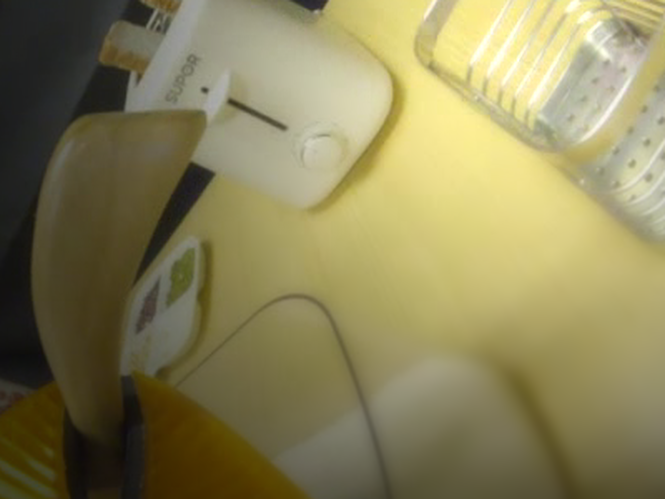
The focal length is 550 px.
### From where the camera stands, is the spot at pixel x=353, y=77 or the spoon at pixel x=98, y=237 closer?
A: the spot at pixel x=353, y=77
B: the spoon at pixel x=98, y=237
B: the spoon at pixel x=98, y=237

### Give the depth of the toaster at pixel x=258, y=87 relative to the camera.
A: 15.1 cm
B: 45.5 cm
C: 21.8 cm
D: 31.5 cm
D: 31.5 cm

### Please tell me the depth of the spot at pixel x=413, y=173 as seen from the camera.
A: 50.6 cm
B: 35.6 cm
B: 35.6 cm

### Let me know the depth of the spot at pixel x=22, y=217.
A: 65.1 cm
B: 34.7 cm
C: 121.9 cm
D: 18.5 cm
A: 65.1 cm

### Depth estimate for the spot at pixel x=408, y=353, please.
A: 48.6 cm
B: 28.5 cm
B: 28.5 cm

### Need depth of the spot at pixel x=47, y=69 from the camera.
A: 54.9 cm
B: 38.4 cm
A: 54.9 cm

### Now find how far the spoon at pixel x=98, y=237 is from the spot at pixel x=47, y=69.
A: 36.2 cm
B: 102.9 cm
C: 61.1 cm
C: 61.1 cm

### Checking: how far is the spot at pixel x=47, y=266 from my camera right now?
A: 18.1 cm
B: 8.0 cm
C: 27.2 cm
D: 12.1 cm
B: 8.0 cm

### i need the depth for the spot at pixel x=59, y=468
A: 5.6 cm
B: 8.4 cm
B: 8.4 cm

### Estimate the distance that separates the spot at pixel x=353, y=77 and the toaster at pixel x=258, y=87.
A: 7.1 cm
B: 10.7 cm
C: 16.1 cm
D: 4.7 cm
A: 7.1 cm

